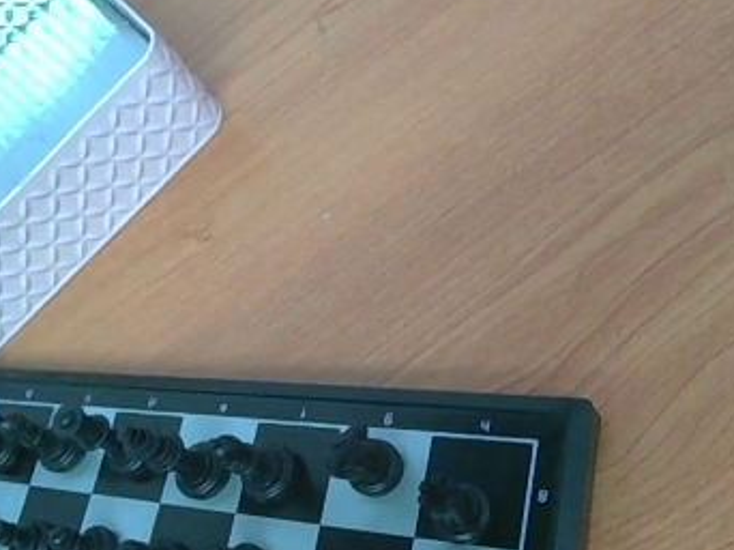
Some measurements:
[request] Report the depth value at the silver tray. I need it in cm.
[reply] 43.8 centimetres
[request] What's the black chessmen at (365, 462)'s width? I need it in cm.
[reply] 1.6 centimetres
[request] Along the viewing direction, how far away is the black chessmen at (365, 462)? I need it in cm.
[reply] 24.5 centimetres
